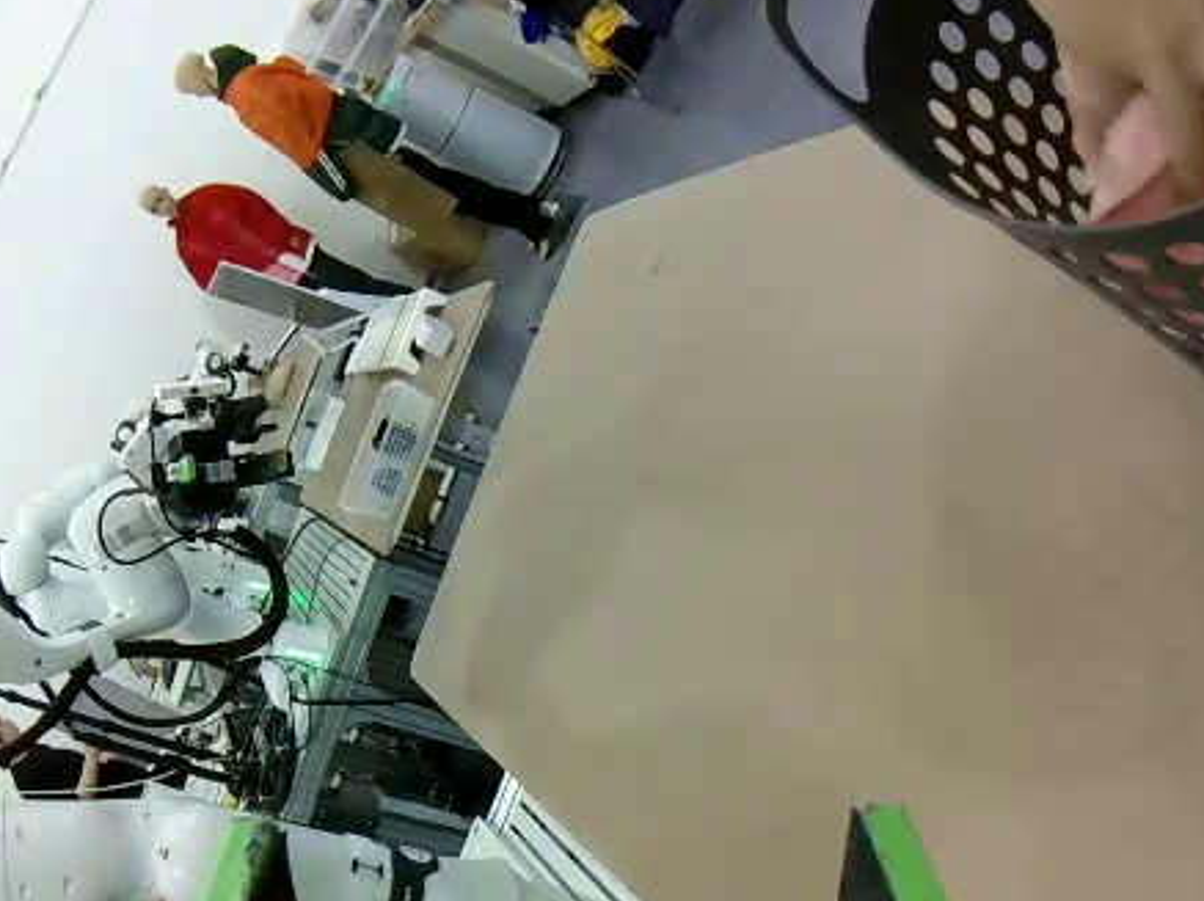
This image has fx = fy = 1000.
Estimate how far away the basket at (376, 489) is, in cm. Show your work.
Physical size ≈ 28.9 cm
Edges: (367, 513), (415, 390)
Apparent size = √((415 − 367)² + (513 − 390)²) = 132 px
Depth = focal length × physical size ÷ apparent size = 1000 × 28.9 ÷ 132 = 218.9 cm
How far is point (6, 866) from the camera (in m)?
0.816
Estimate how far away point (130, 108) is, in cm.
342.1
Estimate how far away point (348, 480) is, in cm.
221.6
